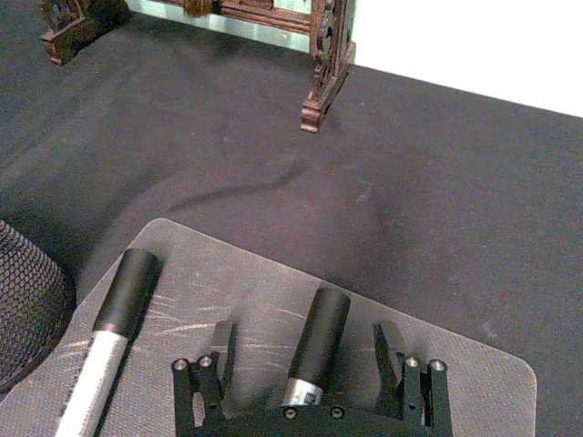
Question: Is pixel [467, 59] located more distant from the camera compared to pixel [314, 388]? Answer in JSON.
Answer: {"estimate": true}

Question: depth of pixel [250, 115]
(in inches) Answer in JSON.
Answer: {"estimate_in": 11.2}

Question: Which is the closer of the two, pixel [341, 399] or pixel [235, 98]? Answer in JSON.
Answer: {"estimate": "pixel [341, 399]"}

Question: For this image, determine the depth of pixel [46, 97]. (in inches) Answer in JSON.
Answer: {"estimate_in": 11.9}

Question: What's the as-the-crow-flies distance from pixel [341, 399] to pixel [46, 97]? (in inches) Answer in JSON.
Answer: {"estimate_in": 12.9}

Question: Tell me the distance between the camera and pixel [572, 90]. (in inches) Answer in JSON.
Answer: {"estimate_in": 10.4}

